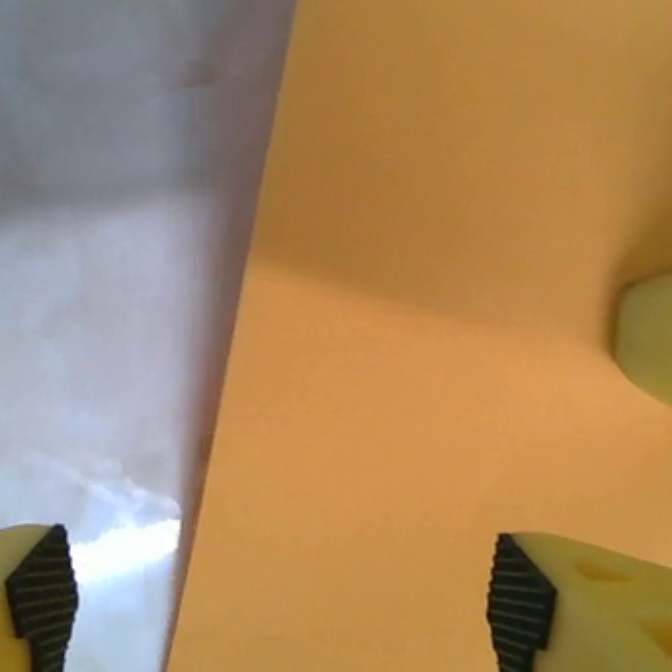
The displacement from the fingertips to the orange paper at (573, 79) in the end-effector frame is 0.04 m to the right, 0.05 m up and 0.05 m forward.
